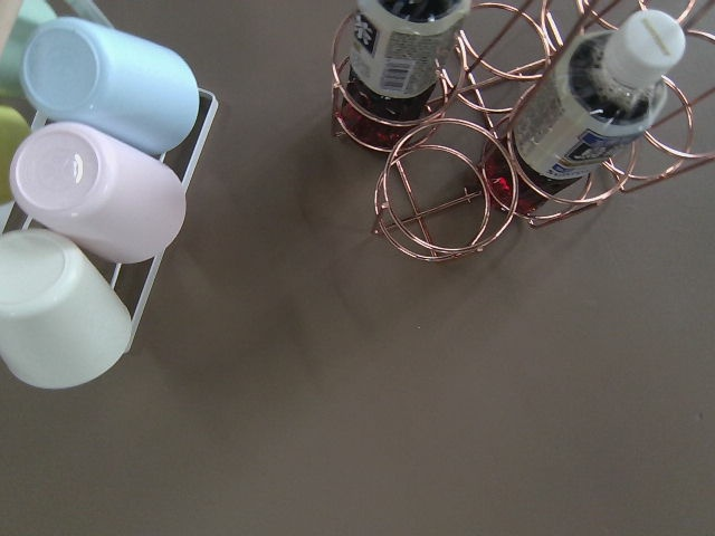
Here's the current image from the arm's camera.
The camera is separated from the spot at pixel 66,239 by eleven inches.
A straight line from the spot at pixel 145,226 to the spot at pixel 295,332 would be six inches long.
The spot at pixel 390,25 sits eleven inches from the camera.
